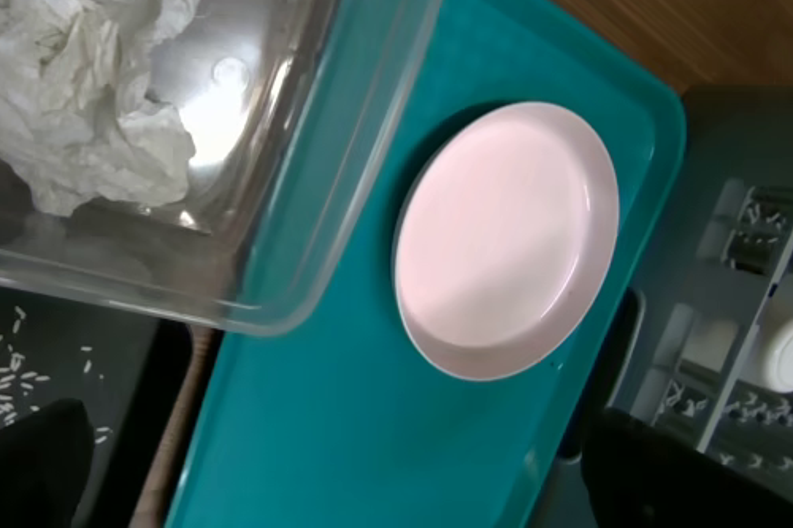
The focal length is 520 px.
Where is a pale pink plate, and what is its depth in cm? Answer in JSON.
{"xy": [505, 241], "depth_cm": 35.5}
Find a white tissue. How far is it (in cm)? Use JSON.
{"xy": [54, 22], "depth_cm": 17.5}
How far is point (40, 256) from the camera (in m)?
0.162
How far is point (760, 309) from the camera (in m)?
0.335
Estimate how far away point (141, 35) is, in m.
0.180
